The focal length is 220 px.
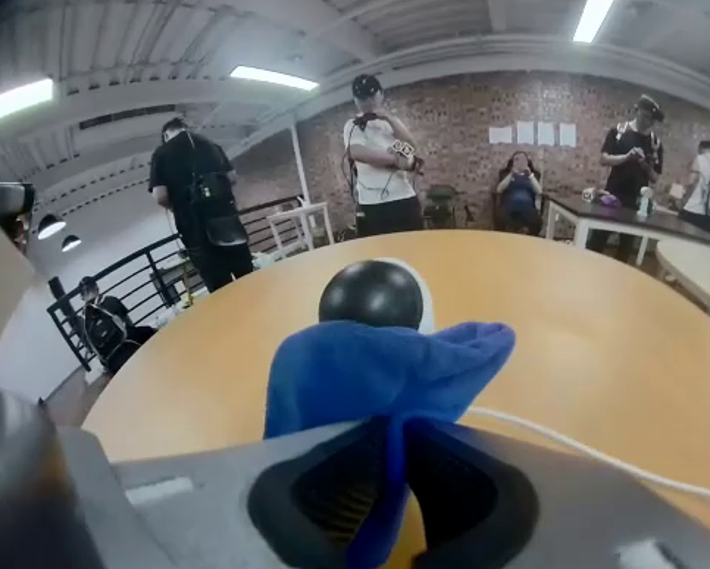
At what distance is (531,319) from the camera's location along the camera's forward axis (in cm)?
19.3

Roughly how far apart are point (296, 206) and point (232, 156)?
2437mm

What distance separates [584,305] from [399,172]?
1.309 metres

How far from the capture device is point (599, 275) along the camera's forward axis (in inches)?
9.00

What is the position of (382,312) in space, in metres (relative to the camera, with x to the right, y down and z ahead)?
(0.014, 0.014, 0.112)

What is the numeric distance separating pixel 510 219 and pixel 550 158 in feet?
3.332

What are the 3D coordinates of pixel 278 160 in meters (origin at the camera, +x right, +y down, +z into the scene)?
(-1.476, -2.316, 3.975)

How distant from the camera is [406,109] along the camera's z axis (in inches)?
99.35

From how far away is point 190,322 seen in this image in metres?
0.392

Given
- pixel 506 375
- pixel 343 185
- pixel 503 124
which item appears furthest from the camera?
pixel 343 185

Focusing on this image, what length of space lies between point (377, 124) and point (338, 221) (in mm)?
2664

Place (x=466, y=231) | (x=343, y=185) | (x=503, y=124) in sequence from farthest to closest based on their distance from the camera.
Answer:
(x=343, y=185) > (x=503, y=124) > (x=466, y=231)

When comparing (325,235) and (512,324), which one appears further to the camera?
(325,235)

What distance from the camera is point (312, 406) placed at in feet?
0.308

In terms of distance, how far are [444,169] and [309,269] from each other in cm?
283.9

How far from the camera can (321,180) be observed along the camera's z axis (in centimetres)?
369.1

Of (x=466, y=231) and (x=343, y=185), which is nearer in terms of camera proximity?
(x=466, y=231)

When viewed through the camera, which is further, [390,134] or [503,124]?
[503,124]

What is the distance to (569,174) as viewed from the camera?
5.619ft

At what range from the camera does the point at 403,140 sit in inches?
50.03

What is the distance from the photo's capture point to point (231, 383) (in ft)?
0.716

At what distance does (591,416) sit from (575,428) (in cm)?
1.9

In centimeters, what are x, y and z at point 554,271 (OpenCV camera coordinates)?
(31.8, -3.1, 27.2)
